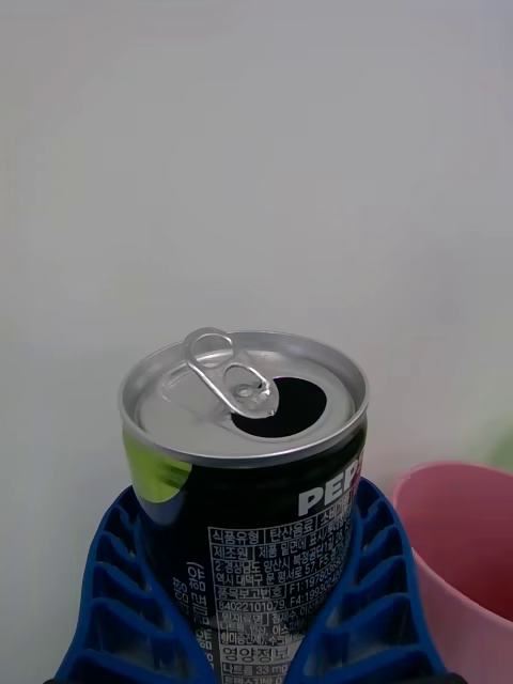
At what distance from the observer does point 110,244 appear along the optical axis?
0.238 meters

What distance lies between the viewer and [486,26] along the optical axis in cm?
31.8

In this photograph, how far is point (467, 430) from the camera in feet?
1.393

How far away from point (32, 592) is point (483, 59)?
49.4cm

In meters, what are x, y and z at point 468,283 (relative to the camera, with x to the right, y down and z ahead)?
(0.181, -0.051, 0.353)

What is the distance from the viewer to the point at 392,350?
13.24 inches

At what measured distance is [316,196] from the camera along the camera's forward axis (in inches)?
11.08

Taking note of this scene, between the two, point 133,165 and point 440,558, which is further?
point 440,558

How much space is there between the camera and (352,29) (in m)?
0.280

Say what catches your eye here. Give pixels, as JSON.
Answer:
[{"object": "aluminum can", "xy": [248, 480]}]

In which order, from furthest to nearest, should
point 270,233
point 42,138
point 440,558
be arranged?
1. point 440,558
2. point 270,233
3. point 42,138

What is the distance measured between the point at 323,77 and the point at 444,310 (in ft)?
0.658

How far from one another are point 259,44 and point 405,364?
0.837 feet

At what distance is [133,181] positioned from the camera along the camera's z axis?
0.241 metres

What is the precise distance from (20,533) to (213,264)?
0.196m

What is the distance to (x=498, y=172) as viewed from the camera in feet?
1.109

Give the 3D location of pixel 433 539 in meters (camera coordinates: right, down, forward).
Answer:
(0.163, 0.179, 0.382)

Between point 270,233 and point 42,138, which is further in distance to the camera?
point 270,233
